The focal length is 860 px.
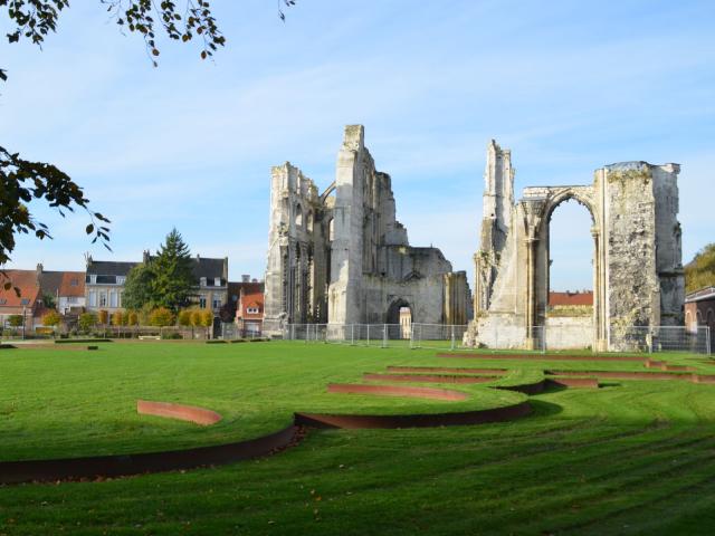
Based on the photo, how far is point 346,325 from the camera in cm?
5912

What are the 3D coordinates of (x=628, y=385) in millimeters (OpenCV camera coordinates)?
(6669, 2902, 21062)

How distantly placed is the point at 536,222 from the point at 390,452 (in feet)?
121

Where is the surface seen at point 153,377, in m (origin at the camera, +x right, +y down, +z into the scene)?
(-5.37, 2.90, 22.55)

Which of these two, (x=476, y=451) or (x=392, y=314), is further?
(x=392, y=314)

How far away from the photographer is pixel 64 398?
1703cm

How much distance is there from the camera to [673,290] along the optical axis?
4394 centimetres

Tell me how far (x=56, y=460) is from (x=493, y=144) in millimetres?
59249

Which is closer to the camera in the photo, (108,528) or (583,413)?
(108,528)

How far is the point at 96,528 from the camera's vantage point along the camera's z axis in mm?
7074

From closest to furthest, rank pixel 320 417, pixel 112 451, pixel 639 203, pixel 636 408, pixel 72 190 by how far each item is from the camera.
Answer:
pixel 72 190 < pixel 112 451 < pixel 320 417 < pixel 636 408 < pixel 639 203

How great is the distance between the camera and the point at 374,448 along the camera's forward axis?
443 inches

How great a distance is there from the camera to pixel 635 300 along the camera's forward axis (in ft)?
137

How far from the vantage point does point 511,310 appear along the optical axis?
47.0m

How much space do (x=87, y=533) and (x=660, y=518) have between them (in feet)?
16.2

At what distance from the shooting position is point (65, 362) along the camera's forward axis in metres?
29.0

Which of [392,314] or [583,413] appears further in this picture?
[392,314]

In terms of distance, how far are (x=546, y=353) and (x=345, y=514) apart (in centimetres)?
3000

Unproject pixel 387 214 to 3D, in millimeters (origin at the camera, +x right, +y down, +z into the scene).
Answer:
(2621, -4698, 75750)

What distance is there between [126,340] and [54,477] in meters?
47.0

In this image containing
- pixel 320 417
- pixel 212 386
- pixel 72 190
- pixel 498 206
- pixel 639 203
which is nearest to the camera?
pixel 72 190

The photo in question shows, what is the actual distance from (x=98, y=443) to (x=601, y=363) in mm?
21522

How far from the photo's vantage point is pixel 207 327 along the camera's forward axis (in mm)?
64875
